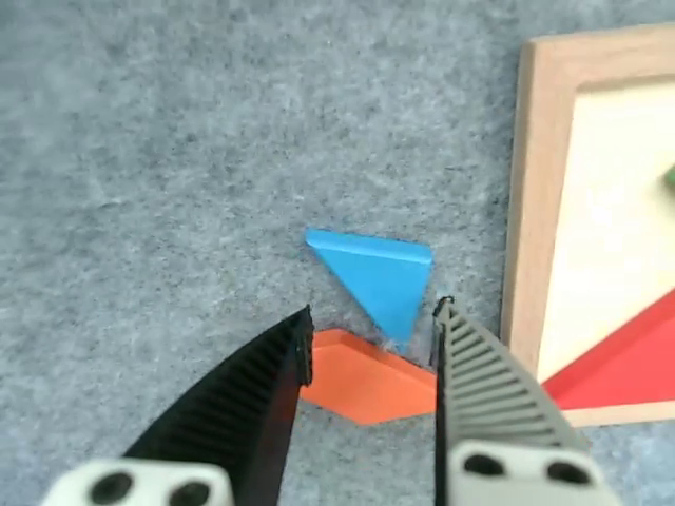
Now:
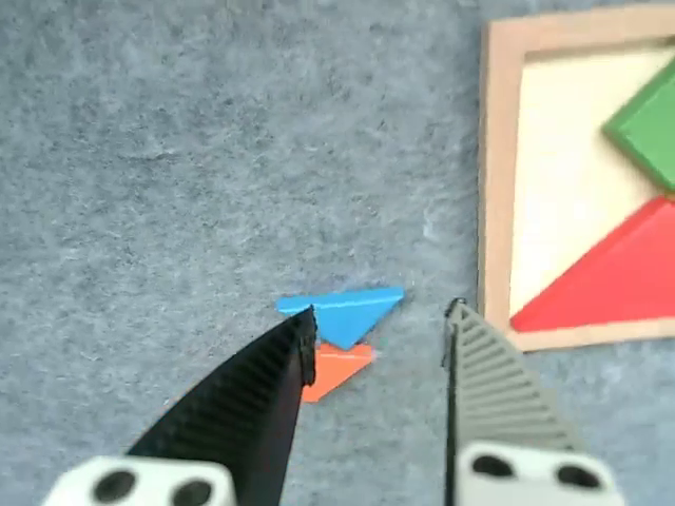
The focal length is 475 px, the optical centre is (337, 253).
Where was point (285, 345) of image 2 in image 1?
on the gripper
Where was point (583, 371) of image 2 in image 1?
[610, 444]
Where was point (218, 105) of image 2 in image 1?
[174, 139]
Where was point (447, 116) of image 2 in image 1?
[470, 159]
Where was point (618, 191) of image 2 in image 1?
out of view
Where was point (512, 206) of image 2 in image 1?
[546, 271]
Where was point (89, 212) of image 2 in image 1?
[15, 263]
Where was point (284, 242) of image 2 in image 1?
[260, 302]
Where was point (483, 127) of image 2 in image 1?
[516, 175]
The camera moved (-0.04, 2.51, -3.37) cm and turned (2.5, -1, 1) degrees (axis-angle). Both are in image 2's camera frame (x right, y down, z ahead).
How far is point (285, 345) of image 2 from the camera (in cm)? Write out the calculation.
Same point in image 1: it moves with the camera, so can't triangulate
Estimated depth ≈ 11.3 cm
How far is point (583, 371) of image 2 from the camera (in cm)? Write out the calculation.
Same point in image 1: (610, 444)
Lens distortion: small
With the camera's turn undone = (610, 444) rotated by (-2.5, 1, -1) degrees = (630, 466)
Shift in y = 466 - 371 = 95 px
Pixels from centre = 466 - 253 = 213 px
Depth = (focal length · move down - pixels from centre · move ahead) / shift = (475 · 2.51 - 213 · (-3.37)) / 95 = (1192.25 - (-717.81)) / 95 = 1910.06 / 95 = 20.1 cm
